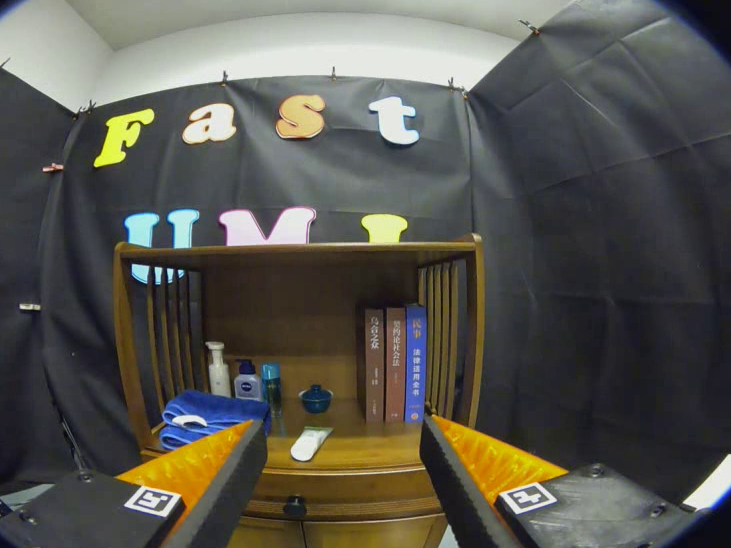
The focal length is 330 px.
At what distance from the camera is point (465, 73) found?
1345 millimetres

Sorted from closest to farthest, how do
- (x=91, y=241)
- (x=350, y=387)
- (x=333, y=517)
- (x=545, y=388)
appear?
1. (x=333, y=517)
2. (x=350, y=387)
3. (x=545, y=388)
4. (x=91, y=241)

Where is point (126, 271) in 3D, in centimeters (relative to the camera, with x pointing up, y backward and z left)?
(0.9, -42.2, 37.9)

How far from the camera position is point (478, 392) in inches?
16.95

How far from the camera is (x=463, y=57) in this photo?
1363 millimetres

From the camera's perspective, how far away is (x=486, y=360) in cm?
108.9

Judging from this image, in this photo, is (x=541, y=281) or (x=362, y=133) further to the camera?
(x=362, y=133)

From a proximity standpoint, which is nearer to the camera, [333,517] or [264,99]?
[333,517]

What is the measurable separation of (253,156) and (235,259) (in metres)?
0.77

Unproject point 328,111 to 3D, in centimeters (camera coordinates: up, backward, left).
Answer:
(75.7, -117.1, 13.8)

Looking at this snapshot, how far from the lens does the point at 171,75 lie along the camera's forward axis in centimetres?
112.6

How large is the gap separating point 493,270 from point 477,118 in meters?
0.79

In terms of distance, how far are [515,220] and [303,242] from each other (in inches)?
29.46

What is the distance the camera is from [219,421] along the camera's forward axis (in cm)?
46.4

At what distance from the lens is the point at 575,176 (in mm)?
782

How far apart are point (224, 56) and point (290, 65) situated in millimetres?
379

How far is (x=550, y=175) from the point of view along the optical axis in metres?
0.89
